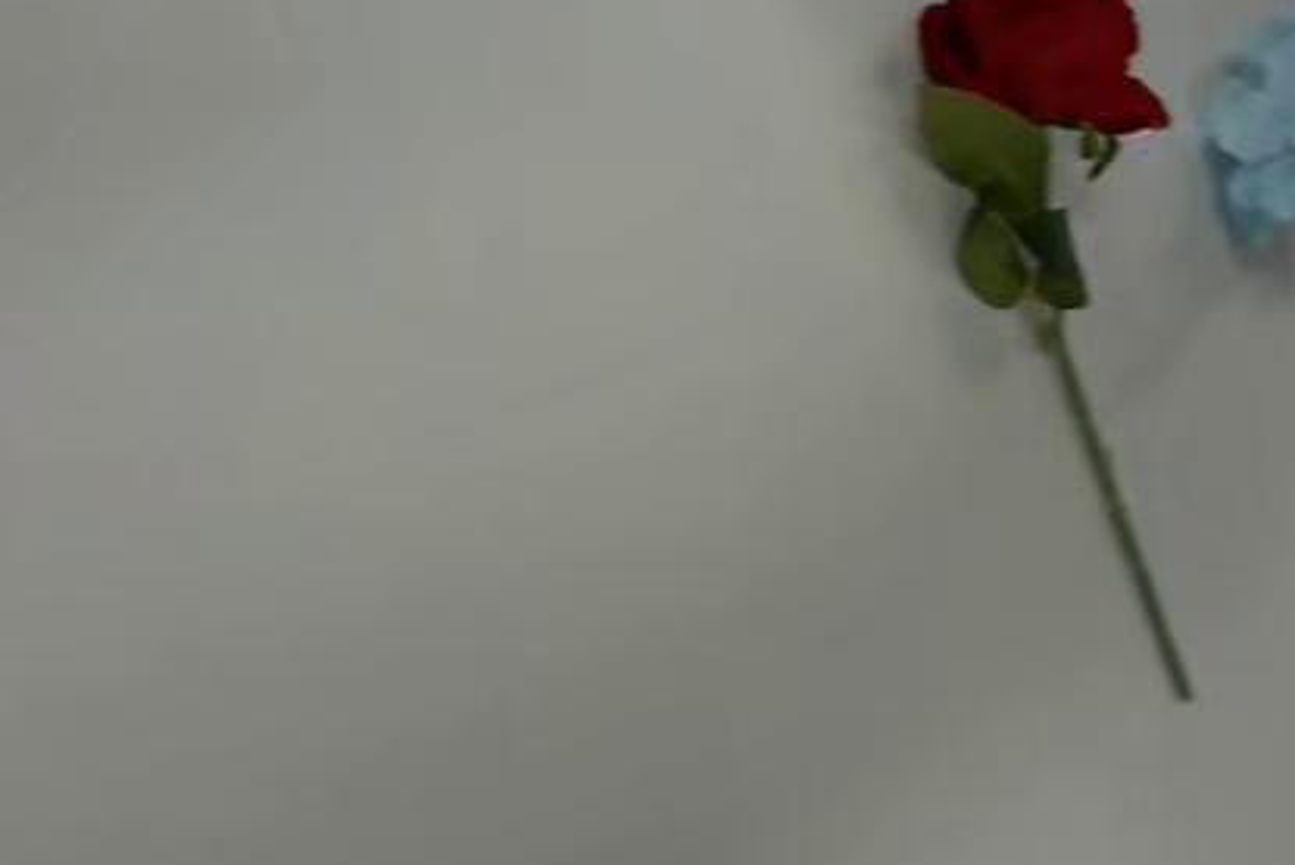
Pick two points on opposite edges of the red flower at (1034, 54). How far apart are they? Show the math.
Real size ≈ 7.7 cm
Endpoints: (931, 78), (1138, 30)
Apparent size = sqrt((1138 - 931)^2 + (78 - 30)^2) = 212 px
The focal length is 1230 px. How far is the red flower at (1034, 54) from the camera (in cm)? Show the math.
Depth = focal length * real size / apparent size = 1230 * 7.7 / 212 = 44.7 cm
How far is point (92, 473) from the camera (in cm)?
28.9
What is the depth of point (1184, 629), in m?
0.535
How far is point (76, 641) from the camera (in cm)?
28.3
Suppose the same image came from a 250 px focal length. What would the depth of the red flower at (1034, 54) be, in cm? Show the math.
Depth = focal length * real size / apparent size = 250 * 7.7 / 212 = 9.1 cm
